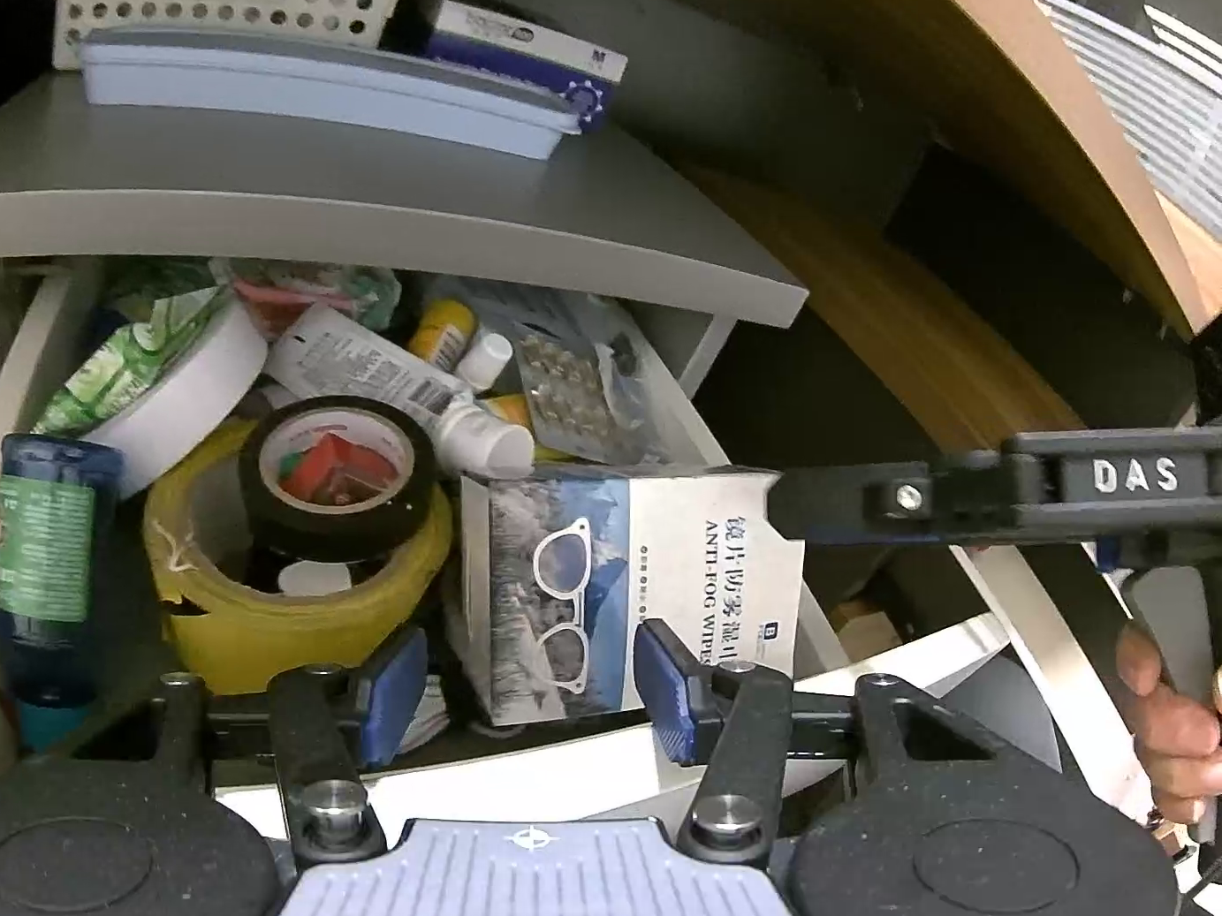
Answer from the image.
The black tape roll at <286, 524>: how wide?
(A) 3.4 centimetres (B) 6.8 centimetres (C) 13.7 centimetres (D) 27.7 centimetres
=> (B) 6.8 centimetres
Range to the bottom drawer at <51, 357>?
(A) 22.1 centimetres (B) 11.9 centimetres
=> (A) 22.1 centimetres
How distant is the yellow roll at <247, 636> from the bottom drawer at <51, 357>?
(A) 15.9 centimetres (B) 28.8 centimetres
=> (A) 15.9 centimetres
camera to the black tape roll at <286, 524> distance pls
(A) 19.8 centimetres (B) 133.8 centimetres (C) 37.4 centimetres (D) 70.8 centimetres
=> (A) 19.8 centimetres
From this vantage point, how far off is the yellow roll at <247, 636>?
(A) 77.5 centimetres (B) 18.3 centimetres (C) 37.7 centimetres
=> (B) 18.3 centimetres
